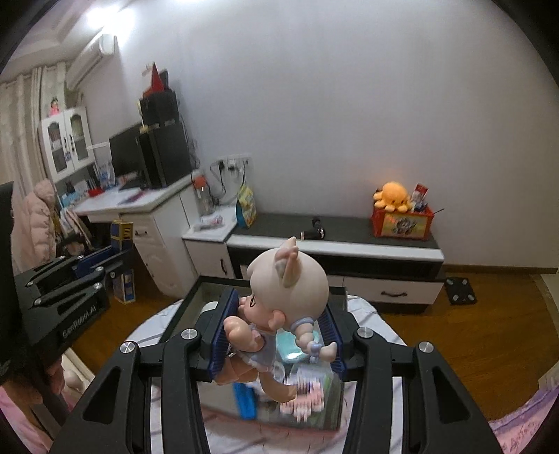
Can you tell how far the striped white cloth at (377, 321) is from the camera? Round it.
approx. 33 cm

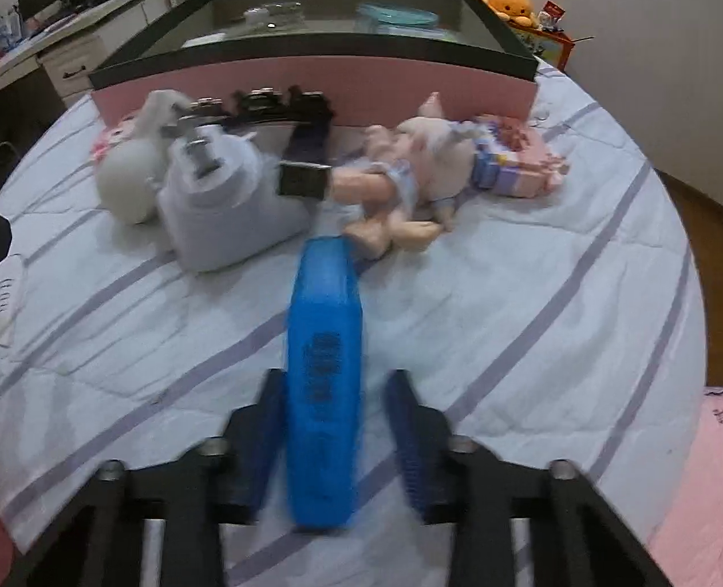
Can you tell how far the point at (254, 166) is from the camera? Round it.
approx. 11 cm

